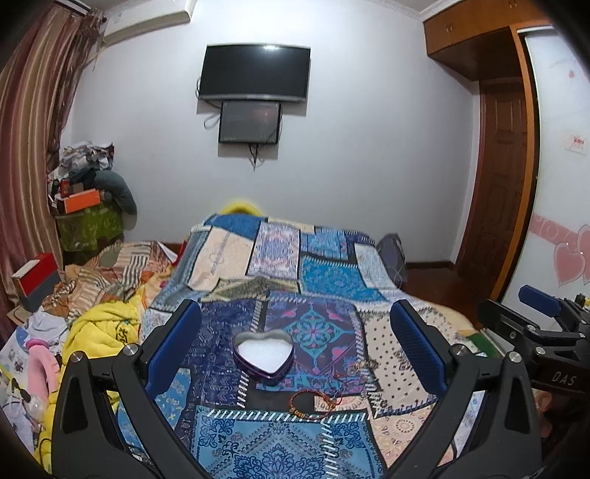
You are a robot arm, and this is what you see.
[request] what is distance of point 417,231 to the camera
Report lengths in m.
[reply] 1.85
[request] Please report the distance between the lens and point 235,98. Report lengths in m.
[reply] 1.26
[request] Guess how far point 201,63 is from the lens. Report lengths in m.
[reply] 1.16
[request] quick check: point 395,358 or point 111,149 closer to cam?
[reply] point 395,358
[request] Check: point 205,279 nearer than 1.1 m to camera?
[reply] yes
